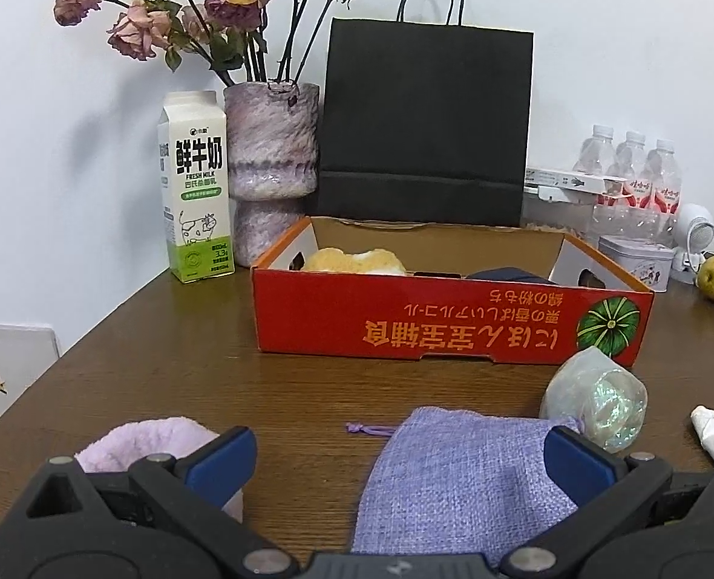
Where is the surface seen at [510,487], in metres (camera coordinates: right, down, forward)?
(0.060, 0.078, 0.159)

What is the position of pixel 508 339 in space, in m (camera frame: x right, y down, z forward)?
(0.118, 0.039, 0.337)

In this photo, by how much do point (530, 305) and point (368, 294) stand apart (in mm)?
123

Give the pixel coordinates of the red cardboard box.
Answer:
(452,321)

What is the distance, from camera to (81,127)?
2.066 feet

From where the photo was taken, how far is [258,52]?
1.555 feet

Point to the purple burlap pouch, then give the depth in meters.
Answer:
(458, 485), 0.170 meters

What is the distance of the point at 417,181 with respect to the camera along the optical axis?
53.6 cm

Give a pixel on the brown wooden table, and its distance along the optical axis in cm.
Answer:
(294, 388), 31.2 cm

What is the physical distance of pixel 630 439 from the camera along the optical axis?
21.8 cm

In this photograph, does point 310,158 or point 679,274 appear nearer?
point 310,158

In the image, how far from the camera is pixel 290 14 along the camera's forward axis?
573 mm

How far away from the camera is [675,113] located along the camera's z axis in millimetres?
577

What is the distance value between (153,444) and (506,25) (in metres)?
0.675

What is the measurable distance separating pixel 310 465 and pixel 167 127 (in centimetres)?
41.8

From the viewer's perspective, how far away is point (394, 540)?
15.5cm

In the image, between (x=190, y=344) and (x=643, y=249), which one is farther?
(x=643, y=249)

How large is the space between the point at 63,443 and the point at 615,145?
30.65 inches

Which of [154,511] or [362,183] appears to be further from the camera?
[362,183]

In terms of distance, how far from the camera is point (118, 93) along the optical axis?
614 mm
